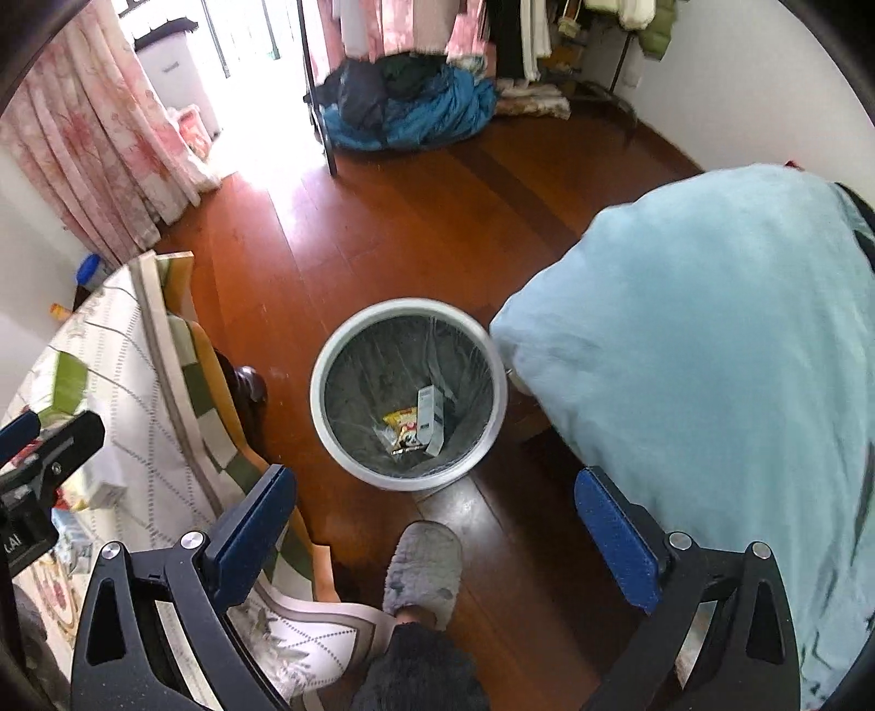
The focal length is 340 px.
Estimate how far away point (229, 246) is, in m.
0.812
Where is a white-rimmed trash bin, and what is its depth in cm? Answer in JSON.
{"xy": [399, 347], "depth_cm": 49.7}
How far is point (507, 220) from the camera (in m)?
0.815
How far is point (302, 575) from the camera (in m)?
0.396
